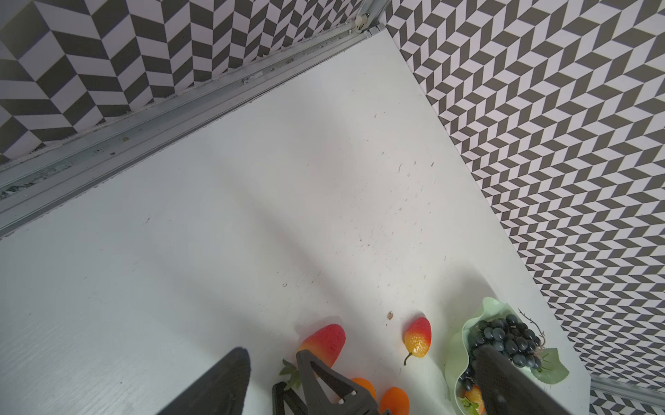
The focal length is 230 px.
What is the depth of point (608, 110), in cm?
36.9
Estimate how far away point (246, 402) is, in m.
0.23
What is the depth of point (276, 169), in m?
0.30
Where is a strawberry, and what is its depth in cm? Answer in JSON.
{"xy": [419, 333], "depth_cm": 34.0}
